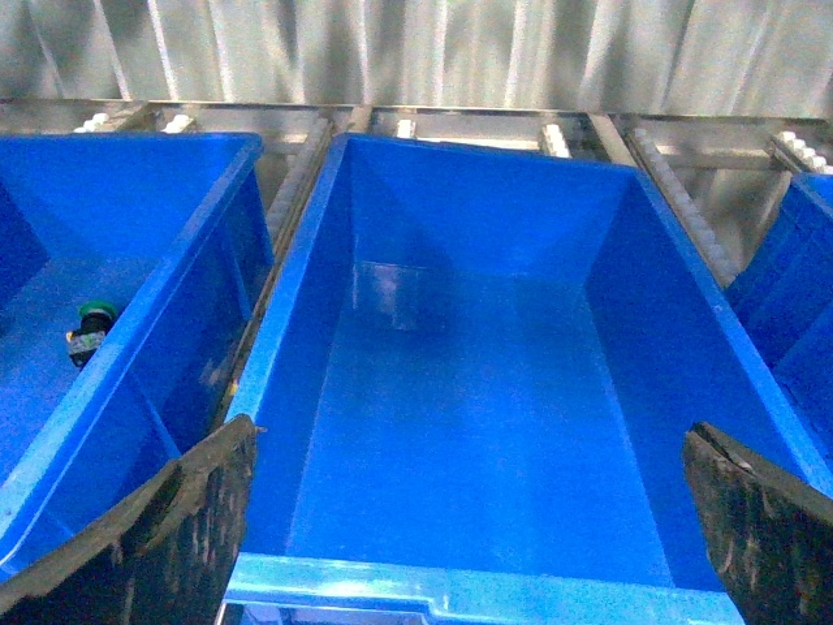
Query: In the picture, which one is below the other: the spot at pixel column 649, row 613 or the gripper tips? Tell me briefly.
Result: The spot at pixel column 649, row 613 appears below the gripper tips in the picture.
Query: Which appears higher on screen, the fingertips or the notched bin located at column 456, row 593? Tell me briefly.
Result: The fingertips are higher in the picture.
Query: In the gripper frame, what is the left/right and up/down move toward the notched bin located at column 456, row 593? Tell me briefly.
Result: Go 0.8 cm to the right and 13.8 cm down.
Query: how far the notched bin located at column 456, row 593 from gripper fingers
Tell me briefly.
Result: 14.8 cm from the fingertips.
